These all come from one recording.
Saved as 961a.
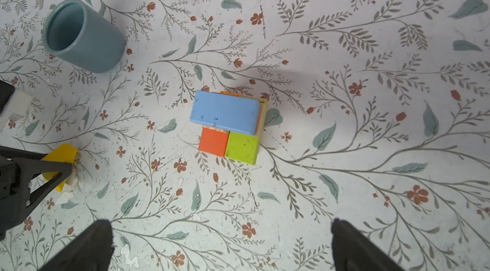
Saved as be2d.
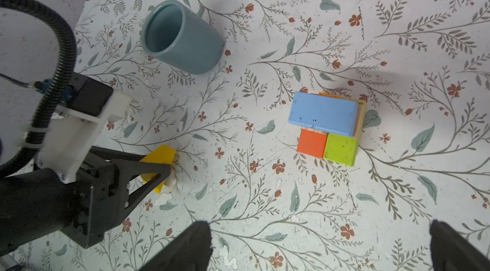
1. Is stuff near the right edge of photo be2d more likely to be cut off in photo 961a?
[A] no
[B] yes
[A]
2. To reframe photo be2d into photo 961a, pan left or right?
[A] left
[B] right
[B]
